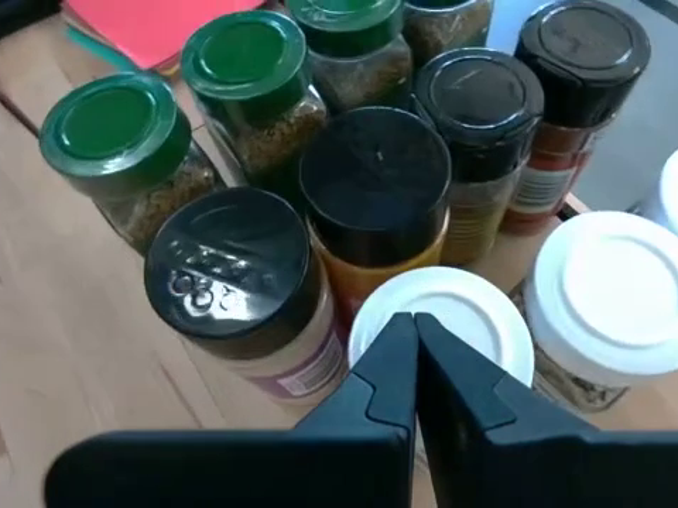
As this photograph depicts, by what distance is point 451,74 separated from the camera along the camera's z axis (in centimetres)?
14.8

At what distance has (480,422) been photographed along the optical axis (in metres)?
0.059

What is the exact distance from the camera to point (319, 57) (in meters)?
0.171

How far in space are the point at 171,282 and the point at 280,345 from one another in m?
0.033

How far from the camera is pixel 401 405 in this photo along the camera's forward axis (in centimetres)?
6.4

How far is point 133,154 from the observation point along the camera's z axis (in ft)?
0.473

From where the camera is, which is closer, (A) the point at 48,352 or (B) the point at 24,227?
(A) the point at 48,352

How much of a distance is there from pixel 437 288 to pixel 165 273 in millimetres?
70

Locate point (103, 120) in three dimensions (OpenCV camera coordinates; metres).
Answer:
(-0.075, -0.043, 0.152)

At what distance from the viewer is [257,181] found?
184 mm

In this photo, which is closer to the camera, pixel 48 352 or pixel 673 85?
pixel 48 352

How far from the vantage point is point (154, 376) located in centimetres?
27.0

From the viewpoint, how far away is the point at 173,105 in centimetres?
15.2

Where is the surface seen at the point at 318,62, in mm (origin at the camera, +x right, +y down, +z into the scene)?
(-7, -71, 172)

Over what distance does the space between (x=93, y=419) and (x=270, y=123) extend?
8.04 inches

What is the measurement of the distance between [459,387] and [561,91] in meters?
0.123

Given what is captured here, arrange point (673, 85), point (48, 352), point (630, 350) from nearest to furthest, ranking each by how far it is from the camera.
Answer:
point (630, 350) < point (48, 352) < point (673, 85)

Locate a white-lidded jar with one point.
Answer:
(448, 318)
